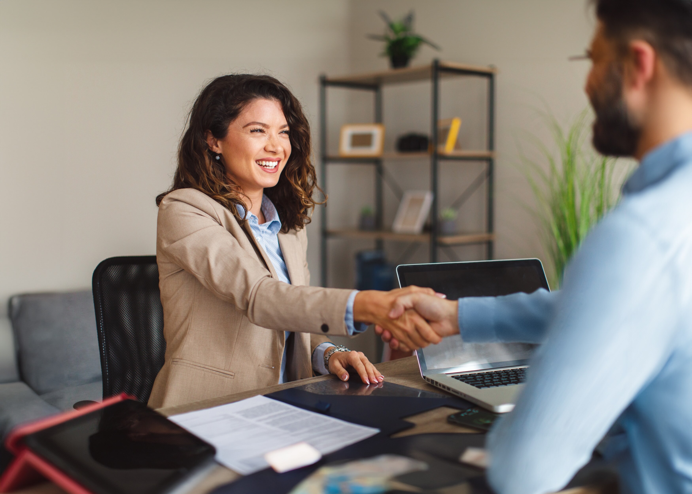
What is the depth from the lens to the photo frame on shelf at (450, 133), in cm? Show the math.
Edge pixels: (449, 118), (449, 153)
Real size across the line of sight ≈ 18.4 cm
Size in pixels = 153 - 118 = 35 px
Focal length ≈ 620 px
Distance = focal length · real size / size in pixels = 620 · 18.4 / 35 = 325.9 cm
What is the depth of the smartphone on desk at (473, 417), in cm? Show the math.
Edge pixels: (449, 415), (492, 425)
Real size across the line of sight ≈ 7.7 cm
Size in pixels = √((492 - 449)² + (425 - 415)²) = 44 px
Distance = focal length · real size / size in pixels = 620 · 7.7 / 44 = 108.5 cm
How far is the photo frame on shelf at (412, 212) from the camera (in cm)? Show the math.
Edge pixels: (420, 190), (405, 233)
Real size across the line of sight ≈ 25.9 cm
Size in pixels = √((420 - 405)² + (233 - 190)²) = 46 px
Distance = focal length · real size / size in pixels = 620 · 25.9 / 46 = 349.1 cm
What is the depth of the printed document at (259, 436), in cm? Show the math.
Edge pixels: (168, 417), (377, 431)
Real size across the line of sight ≈ 34.4 cm
Size in pixels = √((377 - 168)² + (431 - 417)²) = 209 px
Distance = focal length · real size / size in pixels = 620 · 34.4 / 209 = 102.0 cm
